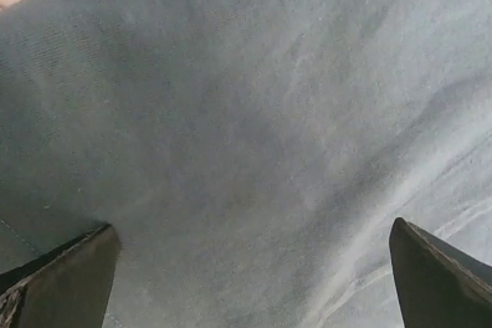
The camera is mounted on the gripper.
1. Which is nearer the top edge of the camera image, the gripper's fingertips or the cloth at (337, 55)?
The cloth at (337, 55).
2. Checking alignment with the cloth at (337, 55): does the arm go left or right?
Right.
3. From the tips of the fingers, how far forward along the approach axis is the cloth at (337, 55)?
~4.4 centimeters.
